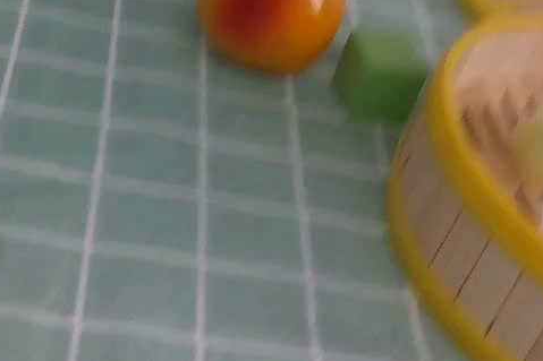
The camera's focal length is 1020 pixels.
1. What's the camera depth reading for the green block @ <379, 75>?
about 0.526 m
